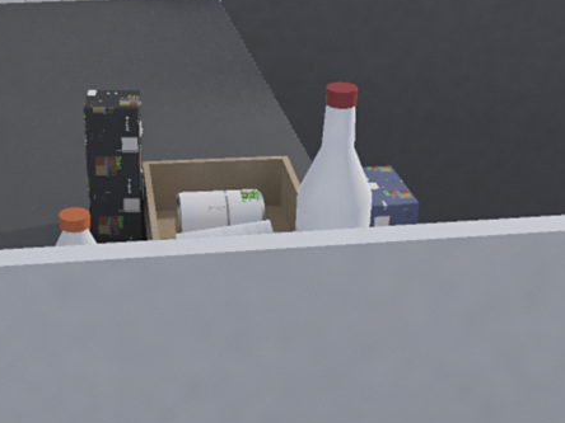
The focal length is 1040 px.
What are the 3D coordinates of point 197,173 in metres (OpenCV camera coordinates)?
(-0.116, -0.053, 1.421)

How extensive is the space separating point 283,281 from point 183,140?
1.052m

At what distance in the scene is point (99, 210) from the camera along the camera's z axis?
1.337 meters

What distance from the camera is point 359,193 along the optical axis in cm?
105.4

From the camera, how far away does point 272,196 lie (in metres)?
1.457

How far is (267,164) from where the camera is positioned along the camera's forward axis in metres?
1.433

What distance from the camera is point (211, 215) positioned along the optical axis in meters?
1.298

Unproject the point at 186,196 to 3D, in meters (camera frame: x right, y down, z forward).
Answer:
(-0.122, -0.020, 1.311)

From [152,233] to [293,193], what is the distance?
22.6cm

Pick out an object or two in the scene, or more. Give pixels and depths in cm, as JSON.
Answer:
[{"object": "box", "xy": [115, 164], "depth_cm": 130.9}]

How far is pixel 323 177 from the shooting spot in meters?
1.047

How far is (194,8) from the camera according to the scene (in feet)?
7.783

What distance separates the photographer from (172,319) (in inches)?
25.28

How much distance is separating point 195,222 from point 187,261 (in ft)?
2.200

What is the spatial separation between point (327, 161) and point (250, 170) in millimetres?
398
